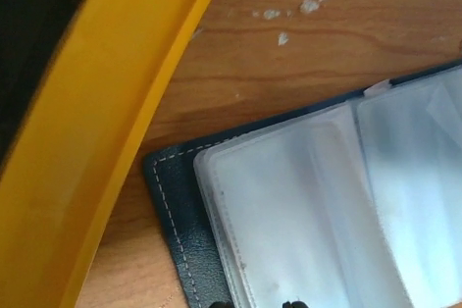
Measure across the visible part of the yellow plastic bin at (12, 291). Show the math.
Real size ≈ 2.3 cm
Edges: (10, 149), (116, 195)
Size in the image = sqrt((116 - 10)^2 + (195 - 149)^2) = 116 px
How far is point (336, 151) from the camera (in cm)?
13.4
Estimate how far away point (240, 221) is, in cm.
12.2
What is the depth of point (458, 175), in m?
0.156
